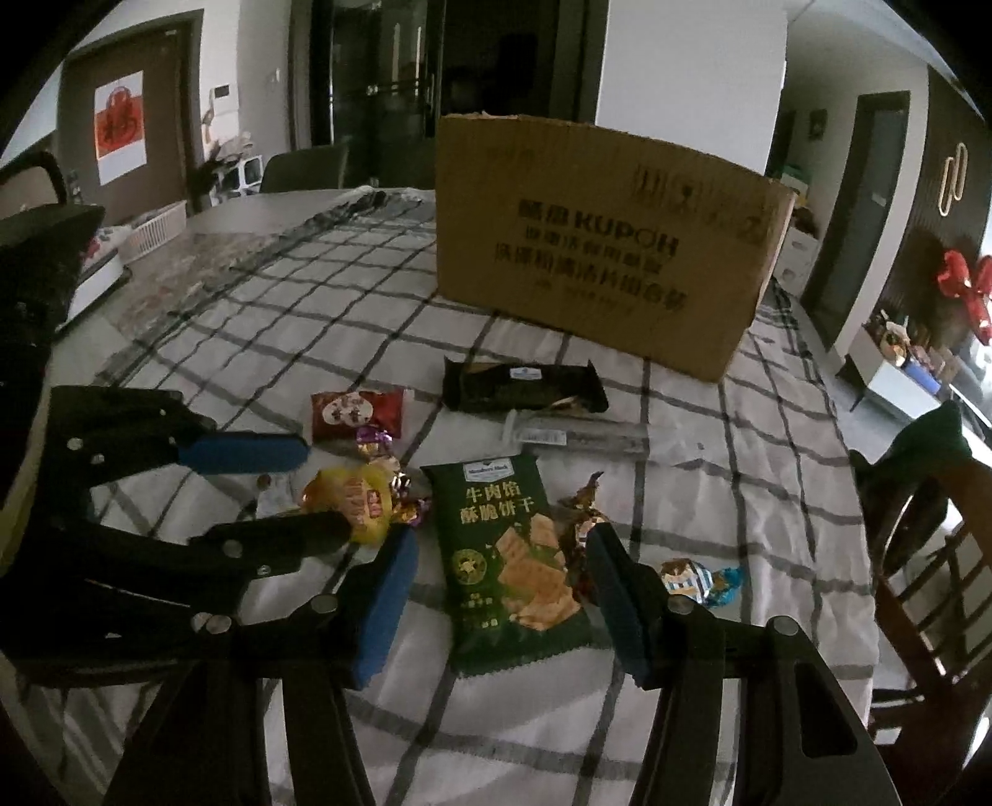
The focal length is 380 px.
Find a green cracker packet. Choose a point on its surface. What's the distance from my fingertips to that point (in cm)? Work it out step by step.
Where the fingertips would meet: pixel (505, 532), depth ≈ 12.9 cm
Green cracker packet: pixel (514, 611), depth ≈ 12.7 cm
Ahead = object depth - fingertip depth = 12.7 - 12.9 = -0.2 cm
Right of the fingertips ≈ 0.3 cm
Down from the fingertips ≈ 3.0 cm
Straight-line distance = √(ahead² + right² + down²) = √((-0.2)² + 0.3² + 3.0²) = 3.0 cm
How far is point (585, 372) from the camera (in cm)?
22.7
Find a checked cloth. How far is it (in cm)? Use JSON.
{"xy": [339, 306], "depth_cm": 28.9}
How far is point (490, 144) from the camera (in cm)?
19.2
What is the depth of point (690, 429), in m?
0.213
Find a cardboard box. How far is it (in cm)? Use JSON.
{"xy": [625, 242], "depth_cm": 20.4}
